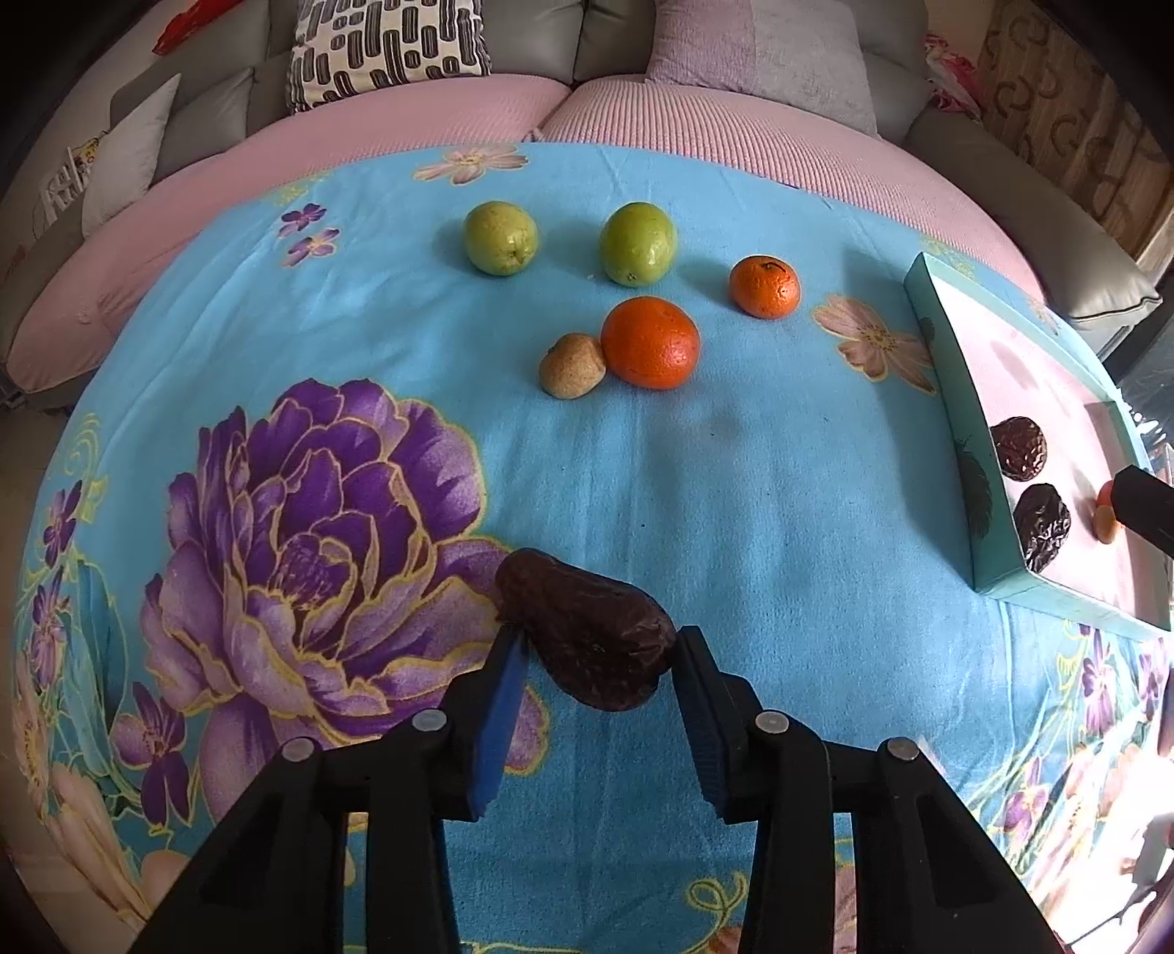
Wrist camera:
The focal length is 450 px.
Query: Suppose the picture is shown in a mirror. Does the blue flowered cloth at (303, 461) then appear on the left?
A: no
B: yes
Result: A
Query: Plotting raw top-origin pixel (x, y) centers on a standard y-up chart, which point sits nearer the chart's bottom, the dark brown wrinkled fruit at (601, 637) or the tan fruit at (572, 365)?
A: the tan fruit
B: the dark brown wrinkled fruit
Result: A
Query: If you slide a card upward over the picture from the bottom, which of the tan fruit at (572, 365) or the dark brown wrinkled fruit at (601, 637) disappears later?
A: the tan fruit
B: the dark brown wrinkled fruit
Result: A
